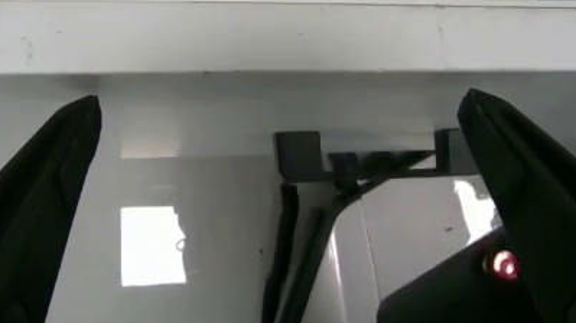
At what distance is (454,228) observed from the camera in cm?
44.4

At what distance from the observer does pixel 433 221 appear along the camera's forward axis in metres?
0.440

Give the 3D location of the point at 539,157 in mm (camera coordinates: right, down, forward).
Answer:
(53, -1, 105)

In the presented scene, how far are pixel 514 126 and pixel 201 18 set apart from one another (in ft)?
0.272

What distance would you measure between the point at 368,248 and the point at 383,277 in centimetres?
3.0

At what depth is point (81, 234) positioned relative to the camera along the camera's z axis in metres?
0.588

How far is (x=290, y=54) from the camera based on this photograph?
0.415 feet

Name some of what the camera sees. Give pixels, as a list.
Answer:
- drawer handle [367, 149]

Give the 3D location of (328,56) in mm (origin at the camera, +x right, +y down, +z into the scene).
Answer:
(11, -29, 129)

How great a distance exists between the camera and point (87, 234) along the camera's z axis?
1.933 ft

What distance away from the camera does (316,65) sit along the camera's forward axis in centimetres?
12.8

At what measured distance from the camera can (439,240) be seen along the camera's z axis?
0.442m

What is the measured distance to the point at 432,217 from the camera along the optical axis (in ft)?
1.443
